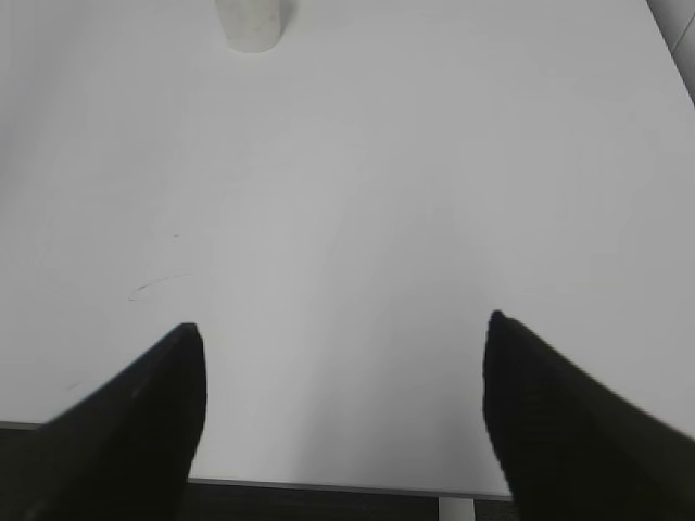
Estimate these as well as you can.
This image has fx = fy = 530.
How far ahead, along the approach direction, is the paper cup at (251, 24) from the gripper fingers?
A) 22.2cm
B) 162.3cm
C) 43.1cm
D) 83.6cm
C)
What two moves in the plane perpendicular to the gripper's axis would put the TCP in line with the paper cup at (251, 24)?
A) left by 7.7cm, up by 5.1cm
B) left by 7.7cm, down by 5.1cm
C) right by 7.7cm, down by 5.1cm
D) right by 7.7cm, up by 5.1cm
A)
